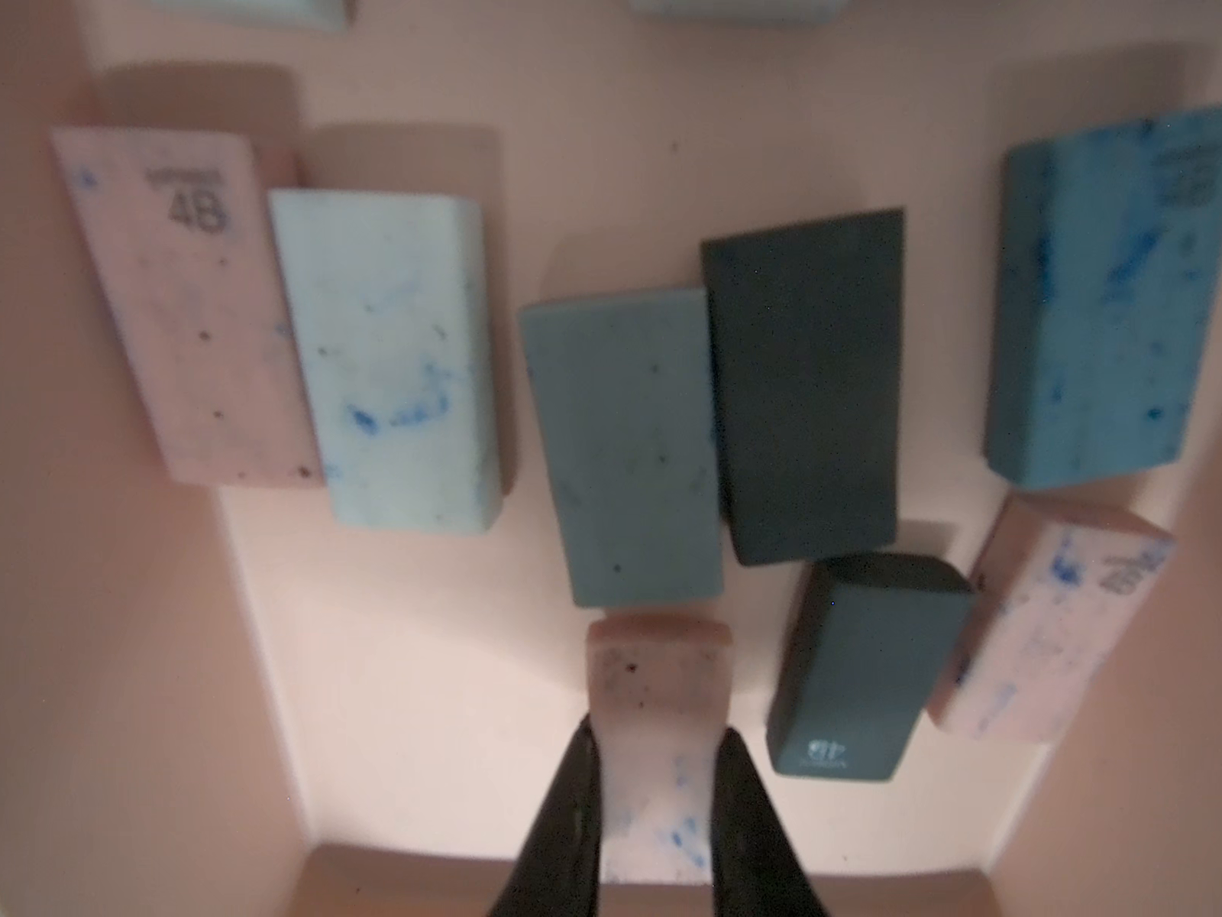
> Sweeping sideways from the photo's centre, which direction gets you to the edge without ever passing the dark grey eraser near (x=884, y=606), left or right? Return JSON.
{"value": "left"}
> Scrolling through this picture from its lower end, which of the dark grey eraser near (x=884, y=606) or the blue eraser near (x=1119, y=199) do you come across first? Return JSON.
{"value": "the dark grey eraser"}
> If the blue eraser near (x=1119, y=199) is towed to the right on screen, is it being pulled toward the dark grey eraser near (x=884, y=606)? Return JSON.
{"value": "no"}
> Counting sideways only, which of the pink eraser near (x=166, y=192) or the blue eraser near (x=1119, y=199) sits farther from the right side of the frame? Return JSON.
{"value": "the pink eraser"}
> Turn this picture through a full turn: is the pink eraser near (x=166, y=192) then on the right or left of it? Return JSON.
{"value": "left"}
